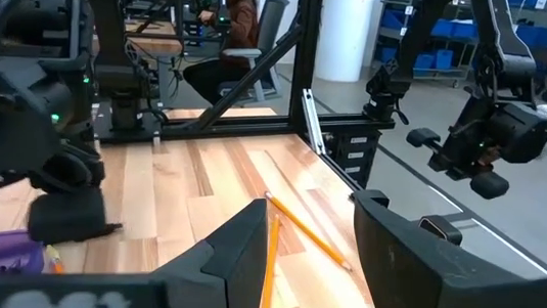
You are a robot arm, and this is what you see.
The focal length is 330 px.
Which object has the greater depth, pixel 150,258 or pixel 458,37? pixel 458,37
Tell me how far into the scene pixel 494,211 sits, measured from the camera. I need it in centimetres. 216 centimetres
depth from camera for pixel 406,216
I need it in centimetres. 201 centimetres
How much distance separates the camera from pixel 343,268? I need it in centimetres. 40 centimetres
Which is closer: pixel 231,222, pixel 359,28? pixel 231,222
Could you tell me how far apart pixel 494,211 and pixel 406,216 really are? I need it in centimetres. 68 centimetres
what's the real distance pixel 231,222 to pixel 150,258
I need it in centimetres. 34 centimetres
